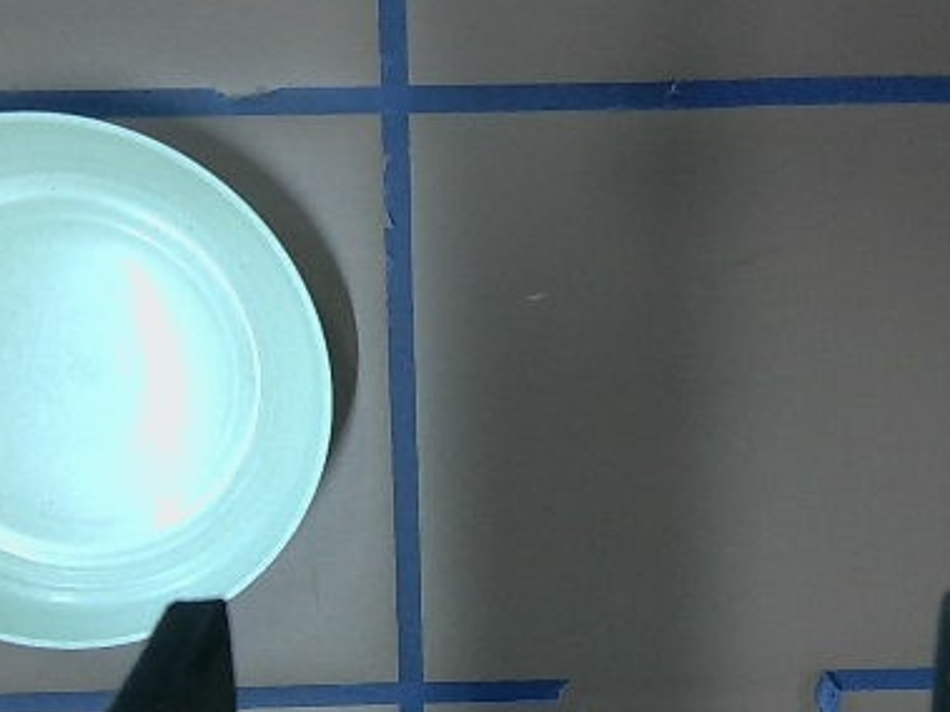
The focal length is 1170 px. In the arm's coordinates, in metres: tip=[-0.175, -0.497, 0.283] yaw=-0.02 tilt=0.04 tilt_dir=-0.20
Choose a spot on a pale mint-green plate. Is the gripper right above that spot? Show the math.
Pale mint-green plate: pixel (51, 374)
Where the gripper would land: (511, 287)
Error right in the picture ~ -0.173 m
Error up in the picture ~ -0.028 m
Picture right, in the arm's axes = (cos(yaw), sin(yaw)) = (cos(-0.02), sin(-0.02)) = (1.000, -0.020)
Picture up, in the arm's axes = (-sin(yaw), cos(yaw)) = (0.020, 1.000)
Move = error right * picture right + error up * picture up = -0.173 * (1.000, -0.020) + (-0.028) * (0.020, 1.000) = (-0.174, -0.025) m
Target = tip + move = (-0.175, -0.497) + (-0.174, -0.025) = (-0.349, -0.522) m
Length of the move = sqrt((-0.174)**2 + (-0.025)**2) = 0.176 m
Lined up (within 0.02 m)? 0.176 >= 0.02, so no
